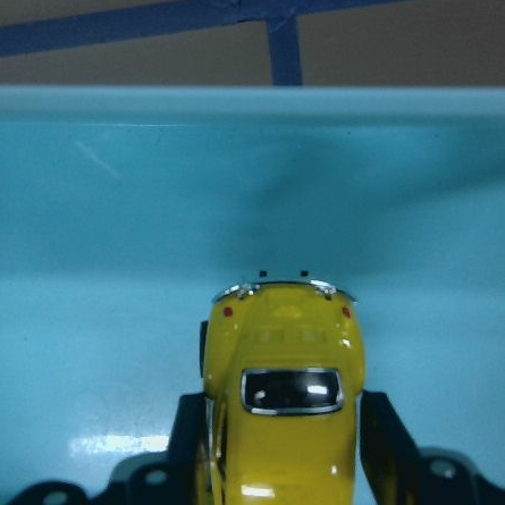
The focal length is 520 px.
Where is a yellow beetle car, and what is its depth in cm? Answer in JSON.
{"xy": [280, 354], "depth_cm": 14.0}
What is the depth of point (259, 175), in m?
0.18
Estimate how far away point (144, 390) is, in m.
0.21
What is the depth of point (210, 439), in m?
0.14
